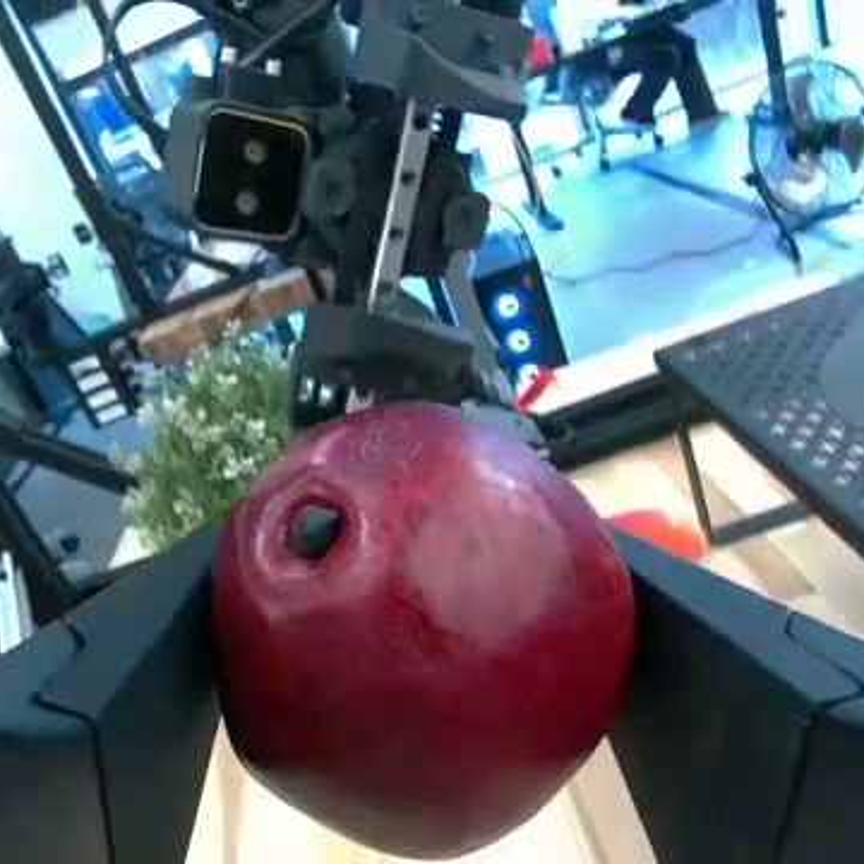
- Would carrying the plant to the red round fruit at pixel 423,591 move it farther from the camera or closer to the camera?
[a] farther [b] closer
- b
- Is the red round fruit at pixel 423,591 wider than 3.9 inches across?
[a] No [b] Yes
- a
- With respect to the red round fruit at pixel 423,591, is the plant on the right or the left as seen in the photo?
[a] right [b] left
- b
